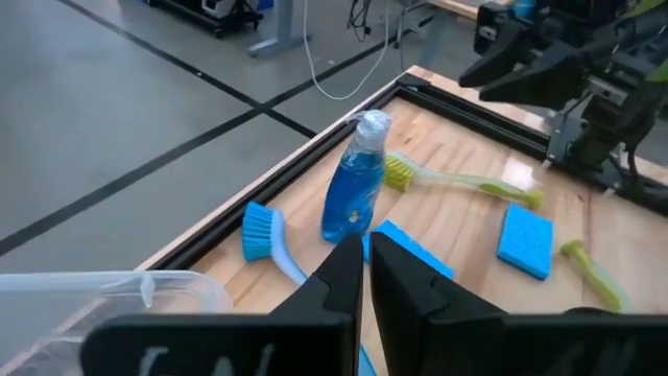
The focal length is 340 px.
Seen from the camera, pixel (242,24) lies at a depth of 293 cm.
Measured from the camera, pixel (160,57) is 236 cm away.
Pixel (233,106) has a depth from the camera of 209 cm.
